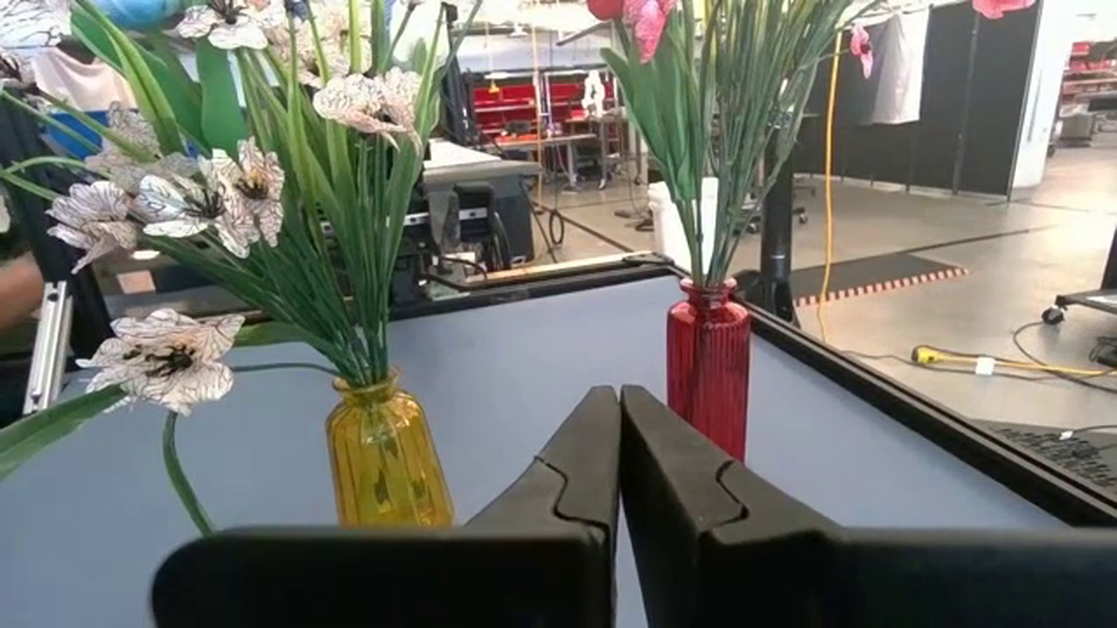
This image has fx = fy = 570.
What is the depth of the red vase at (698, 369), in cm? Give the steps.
Actual size ≈ 5.2 cm
Edge pixels: (667, 369), (747, 369)
Size in pixels = 747 - 667 = 80 px
Depth = focal length * actual size / size in pixels = 570 * 5.2 / 80 = 37.0 cm
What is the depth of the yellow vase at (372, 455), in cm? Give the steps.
Actual size ≈ 5.6 cm
Edge pixels: (332, 461), (432, 447)
Size in pixels = sqrt((432 - 332)^2 + (461 - 447)^2) = 101 px
Depth = focal length * actual size / size in pixels = 570 * 5.6 / 101 = 31.6 cm
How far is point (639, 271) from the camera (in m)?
0.842
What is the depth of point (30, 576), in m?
0.329
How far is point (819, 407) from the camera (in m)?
0.455
